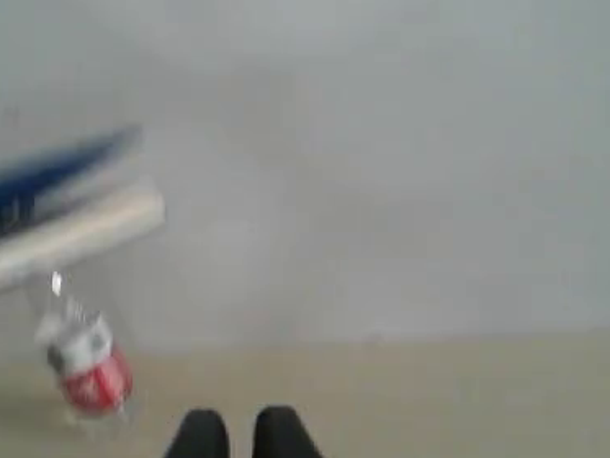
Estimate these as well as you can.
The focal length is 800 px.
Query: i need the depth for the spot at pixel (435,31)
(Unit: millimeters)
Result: Roughly 636 millimeters.
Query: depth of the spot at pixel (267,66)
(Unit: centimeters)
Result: Roughly 67.9 centimeters.
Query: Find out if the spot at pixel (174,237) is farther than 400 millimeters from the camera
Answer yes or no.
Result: Yes.
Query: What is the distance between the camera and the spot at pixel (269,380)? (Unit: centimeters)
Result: Roughly 79.9 centimeters.
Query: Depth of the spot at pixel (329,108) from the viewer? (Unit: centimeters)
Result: Roughly 68.6 centimeters.
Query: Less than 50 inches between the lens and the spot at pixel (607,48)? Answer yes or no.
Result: Yes.
